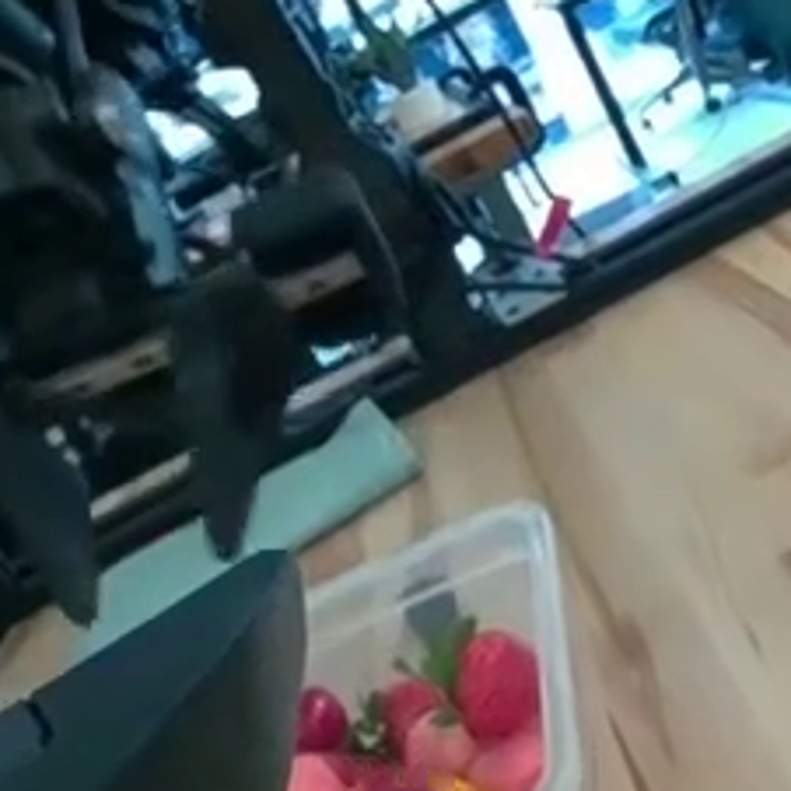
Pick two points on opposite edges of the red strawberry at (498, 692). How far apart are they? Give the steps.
Actual size ≈ 3.3 cm
Endpoints: (498, 631), (498, 740)
Size in the image = 740 − 631 = 109 px
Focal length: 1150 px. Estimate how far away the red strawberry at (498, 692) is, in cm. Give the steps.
Distance = focal length × actual size / size in the image = 1150 × 3.3 / 109 = 34.8 cm
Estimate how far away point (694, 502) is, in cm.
48.4
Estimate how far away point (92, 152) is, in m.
0.321
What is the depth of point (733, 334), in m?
0.625
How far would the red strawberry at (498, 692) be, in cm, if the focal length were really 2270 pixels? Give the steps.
Distance = focal length × actual size / size in the image = 2270 × 3.3 / 109 = 68.7 cm
